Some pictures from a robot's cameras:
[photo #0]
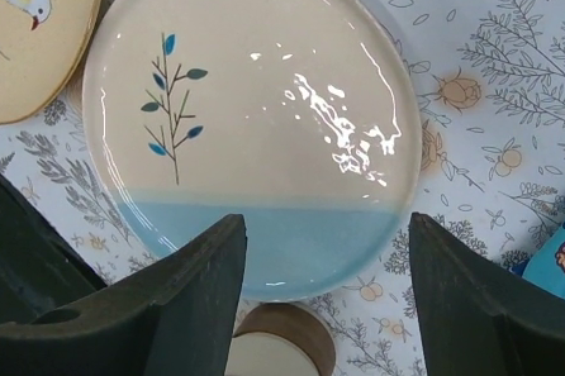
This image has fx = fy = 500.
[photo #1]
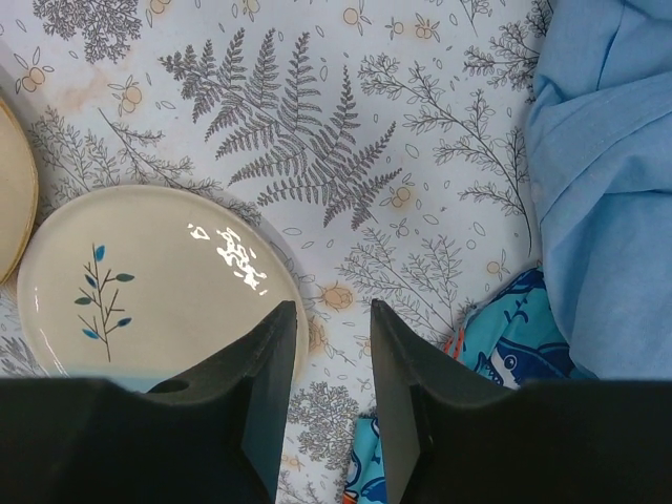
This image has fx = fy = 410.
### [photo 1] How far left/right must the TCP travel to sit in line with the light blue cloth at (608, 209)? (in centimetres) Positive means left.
-14.2

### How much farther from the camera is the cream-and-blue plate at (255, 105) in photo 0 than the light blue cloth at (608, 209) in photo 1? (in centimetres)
7.4

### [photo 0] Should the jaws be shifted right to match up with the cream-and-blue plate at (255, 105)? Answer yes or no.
no

